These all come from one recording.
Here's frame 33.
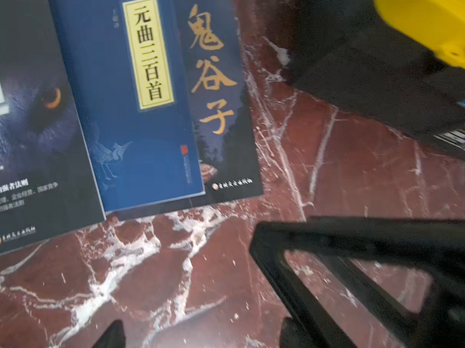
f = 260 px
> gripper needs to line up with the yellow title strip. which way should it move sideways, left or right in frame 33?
Left
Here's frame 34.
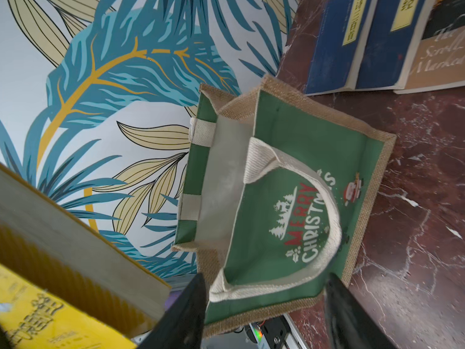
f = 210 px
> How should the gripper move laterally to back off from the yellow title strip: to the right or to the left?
Left
